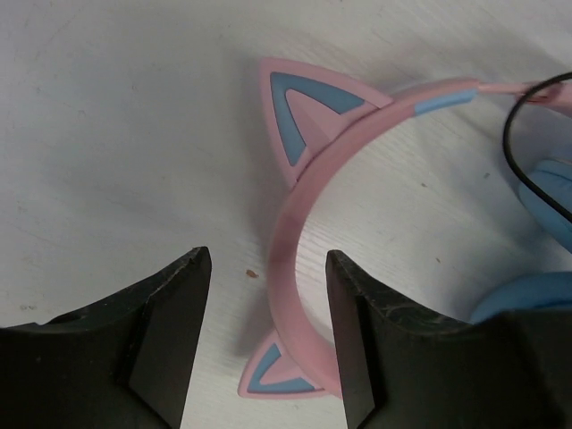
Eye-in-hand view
Prompt: Which is at a greater distance from the camera, the point at (180, 31) or the point at (427, 298)?
Response: point at (427, 298)

Prompt: I need to know which is nearer the camera, the point at (41, 187) or the point at (430, 208).
Response: point at (41, 187)

Prompt: Estimate how far the point at (262, 288) lies from the point at (41, 187) in the physical scene. (in centimeters) Leave out the unit.
Response: 12.1

Prompt: Depth to the point at (495, 256), please. (in centimeters) Leave out the unit.
Response: 20.5

Prompt: Taking depth into account, what's the distance between the point at (427, 298) and the point at (180, 31) in centimeters? Leave out the unit.
Response: 19.4

Prompt: What's the depth of the point at (449, 140) in this frame in centimeters? Leave out the unit.
Response: 17.7

Prompt: What depth would a depth sensor at the camera report for the point at (262, 288) in centimeters? Leave out the unit.
Response: 19.6

Prompt: Based on this photo, what's the distance between the point at (449, 140) and the point at (495, 256) in centimeters? Leave out the unit.
Response: 8.0

